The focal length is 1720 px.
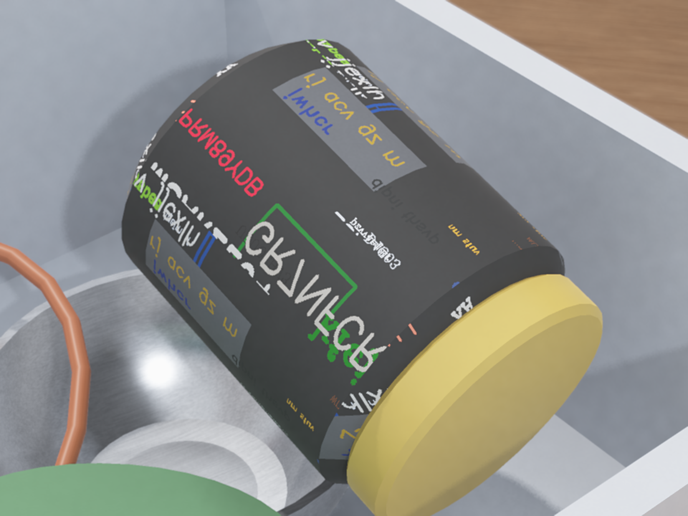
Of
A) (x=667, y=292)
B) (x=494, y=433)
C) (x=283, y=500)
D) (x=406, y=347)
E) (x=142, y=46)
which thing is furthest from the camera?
(x=142, y=46)

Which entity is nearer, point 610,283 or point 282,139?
point 282,139

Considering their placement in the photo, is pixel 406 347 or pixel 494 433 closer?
pixel 406 347

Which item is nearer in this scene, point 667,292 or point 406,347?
point 406,347

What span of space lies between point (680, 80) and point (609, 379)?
1.73 meters

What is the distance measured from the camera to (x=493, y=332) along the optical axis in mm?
411

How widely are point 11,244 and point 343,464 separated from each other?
0.21 metres

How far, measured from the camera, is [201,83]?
2.051 feet

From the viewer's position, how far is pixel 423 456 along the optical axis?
0.42 m

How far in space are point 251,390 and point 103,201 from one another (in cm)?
19.3

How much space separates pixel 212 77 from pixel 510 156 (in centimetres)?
10.9

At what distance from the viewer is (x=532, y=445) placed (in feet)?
1.79

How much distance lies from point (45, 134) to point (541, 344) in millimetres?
234

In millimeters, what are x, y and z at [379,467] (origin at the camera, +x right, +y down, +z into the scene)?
(9, 51, 418)

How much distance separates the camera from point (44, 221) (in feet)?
2.00

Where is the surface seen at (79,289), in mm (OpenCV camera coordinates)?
(-82, 10, 534)

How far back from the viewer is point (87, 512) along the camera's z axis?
0.43 m

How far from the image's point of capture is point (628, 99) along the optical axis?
2166 millimetres

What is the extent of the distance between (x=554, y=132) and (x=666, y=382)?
8.0 centimetres

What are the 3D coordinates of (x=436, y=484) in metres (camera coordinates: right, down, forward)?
(0.024, 0.058, 0.445)

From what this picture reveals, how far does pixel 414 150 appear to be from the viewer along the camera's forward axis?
1.445 ft

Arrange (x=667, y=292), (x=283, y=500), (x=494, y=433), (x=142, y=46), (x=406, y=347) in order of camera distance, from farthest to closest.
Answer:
(x=142, y=46) → (x=283, y=500) → (x=667, y=292) → (x=494, y=433) → (x=406, y=347)

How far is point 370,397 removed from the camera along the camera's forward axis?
16.39 inches
